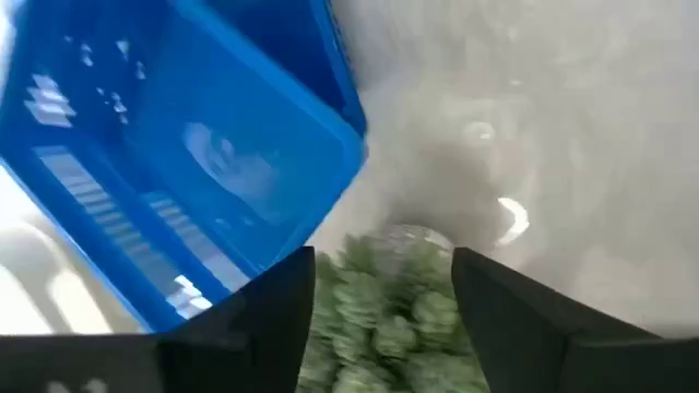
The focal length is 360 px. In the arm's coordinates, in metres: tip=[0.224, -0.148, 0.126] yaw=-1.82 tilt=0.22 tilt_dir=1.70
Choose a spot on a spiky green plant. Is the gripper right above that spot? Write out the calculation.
Spiky green plant: at (382, 305)
Where the gripper would land: (411, 142)
Gap right in the picture ~ -0.005 m
Gap up in the picture ~ -0.047 m
Picture right, in the arm's axes = (cos(yaw), sin(yaw)) = (cos(-1.82), sin(-1.82)) = (-0.247, -0.969)
Picture up, in the arm's axes = (-sin(yaw), cos(yaw)) = (0.969, -0.247)
Move = gap right * picture right + gap up * picture up = -0.005 * (-0.247, -0.969) + (-0.047) * (0.969, -0.247) = (-0.044, 0.016) m
Goal = tip + move = (0.224, -0.148) + (-0.044, 0.016) = (0.180, -0.132) m
Distance to move = sqrt((-0.044)**2 + 0.016**2) = 0.047 m
Lined up (within 0.02 m)? 0.047 >= 0.02, so no
